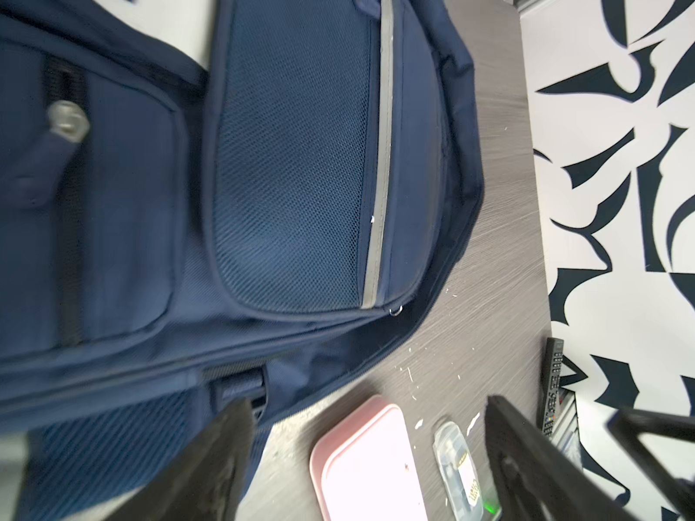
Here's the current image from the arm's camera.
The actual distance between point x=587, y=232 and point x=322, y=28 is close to 584 mm.
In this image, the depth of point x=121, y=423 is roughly 152 mm.
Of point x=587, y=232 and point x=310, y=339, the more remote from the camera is point x=587, y=232.
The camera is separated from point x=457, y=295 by 377 mm.
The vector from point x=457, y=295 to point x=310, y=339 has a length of 244 mm.
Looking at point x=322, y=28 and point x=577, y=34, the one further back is point x=577, y=34.
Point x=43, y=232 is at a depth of 118 mm.
